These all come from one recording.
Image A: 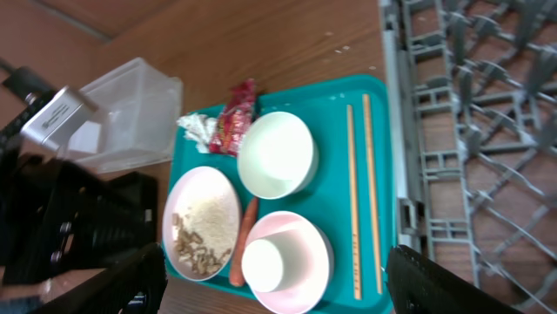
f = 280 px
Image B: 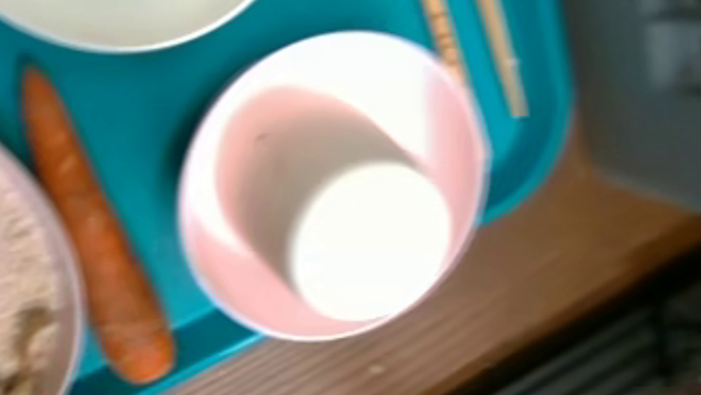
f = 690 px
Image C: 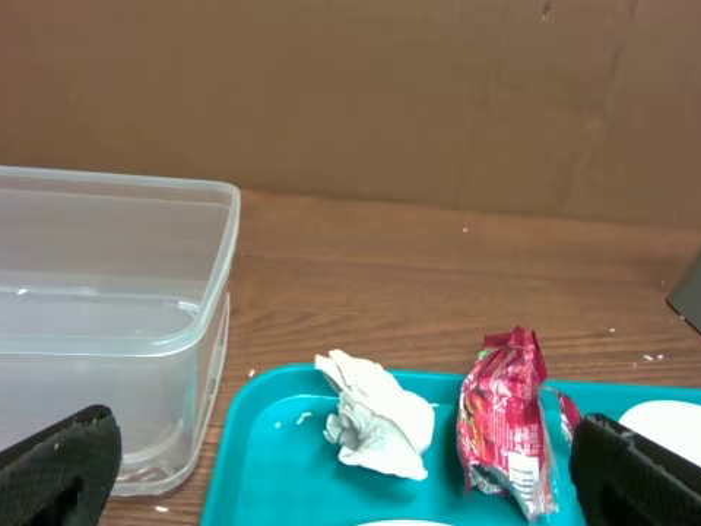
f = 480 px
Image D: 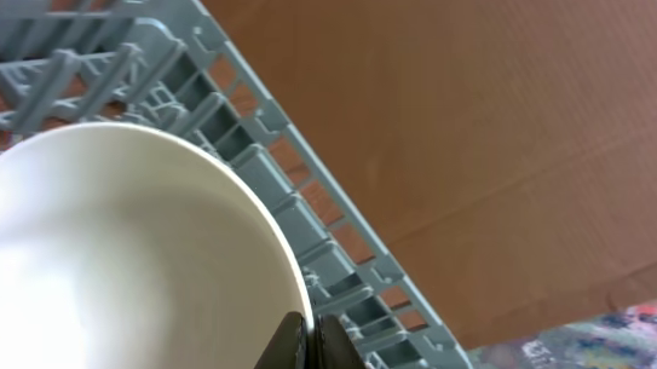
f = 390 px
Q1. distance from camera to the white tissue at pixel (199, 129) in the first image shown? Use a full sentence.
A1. The depth of the white tissue at pixel (199, 129) in the first image shown is 19.4 inches.

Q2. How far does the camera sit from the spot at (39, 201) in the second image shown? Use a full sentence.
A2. Looking through the camera, the spot at (39, 201) in the second image shown is about 9.4 inches away.

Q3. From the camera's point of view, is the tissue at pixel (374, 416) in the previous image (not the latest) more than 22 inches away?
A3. No.

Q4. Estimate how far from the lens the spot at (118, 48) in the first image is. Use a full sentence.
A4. Relative to the camera, the spot at (118, 48) in the first image sits at a depth of 33.4 inches.

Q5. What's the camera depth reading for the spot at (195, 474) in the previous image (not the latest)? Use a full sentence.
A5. The spot at (195, 474) in the previous image (not the latest) is at a depth of 10.2 inches.

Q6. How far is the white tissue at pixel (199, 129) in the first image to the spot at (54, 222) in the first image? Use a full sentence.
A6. Taking depth into account, the white tissue at pixel (199, 129) in the first image and the spot at (54, 222) in the first image are 12.7 inches apart.

